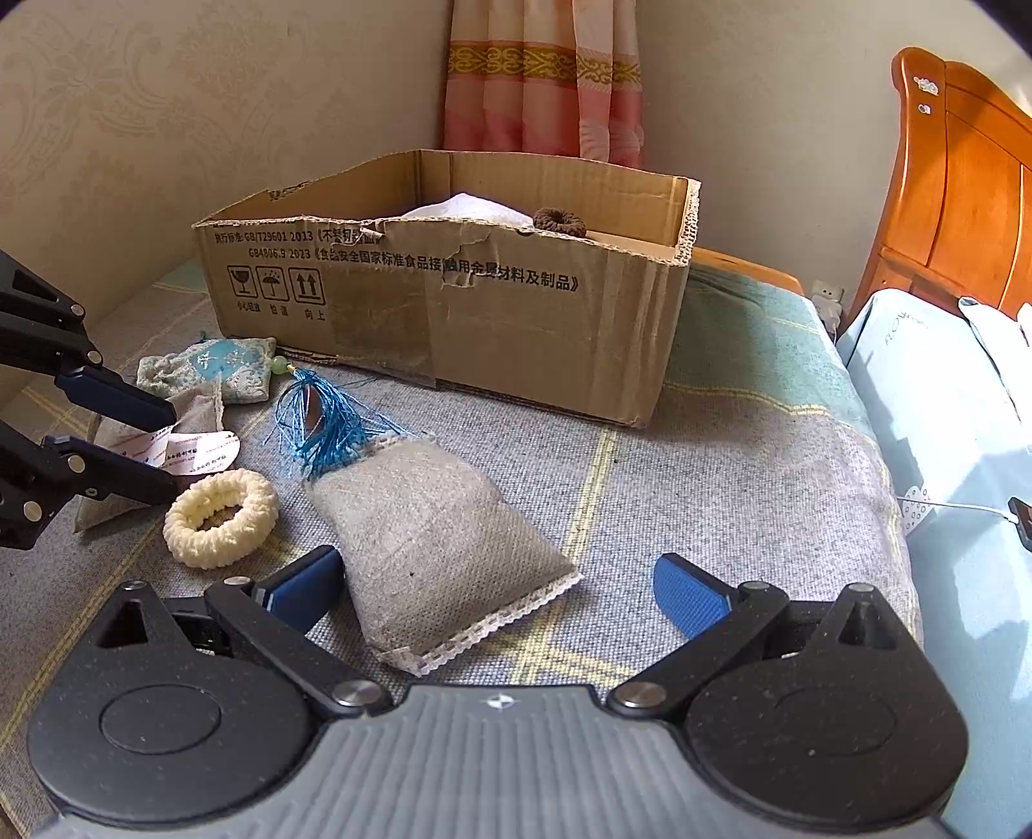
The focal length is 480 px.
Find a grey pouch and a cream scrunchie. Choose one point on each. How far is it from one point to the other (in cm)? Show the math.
Grey pouch: at (442, 563), depth: about 13.4 cm
Cream scrunchie: at (227, 543), depth: about 14.0 cm
Difference in the image plane: about 7.5 cm
Depth difference = 14.0 - 13.4 = 0.6 cm
Straight-line distance = sqrt(difference in the image plane^2 + depth difference^2) = sqrt(7.5^2 + 0.6^2) = 7.5 cm
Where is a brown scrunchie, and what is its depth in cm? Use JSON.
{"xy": [553, 219], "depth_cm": 33.8}
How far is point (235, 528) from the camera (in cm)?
14.3
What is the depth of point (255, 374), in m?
0.21
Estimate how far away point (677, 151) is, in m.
0.92
